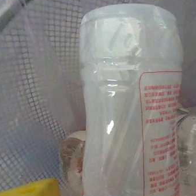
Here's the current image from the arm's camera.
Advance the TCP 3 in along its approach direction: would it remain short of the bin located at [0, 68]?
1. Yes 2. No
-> 2
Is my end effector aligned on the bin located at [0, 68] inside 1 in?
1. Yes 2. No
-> 2
